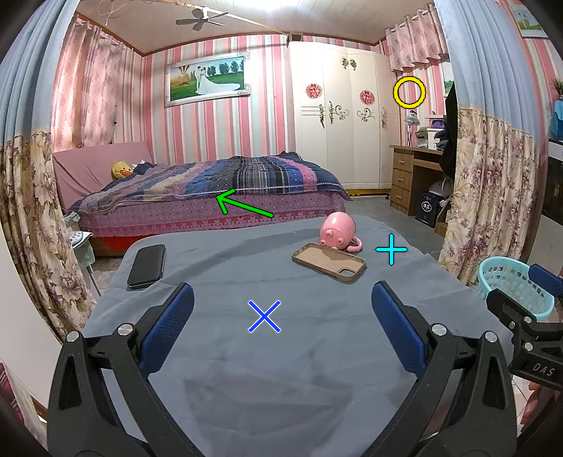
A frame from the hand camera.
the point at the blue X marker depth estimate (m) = 0.3
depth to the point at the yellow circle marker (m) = 2.2
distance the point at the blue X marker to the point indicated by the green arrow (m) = 1.1
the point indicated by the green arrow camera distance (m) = 1.3
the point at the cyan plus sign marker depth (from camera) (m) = 0.5
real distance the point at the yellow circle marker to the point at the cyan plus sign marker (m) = 3.0
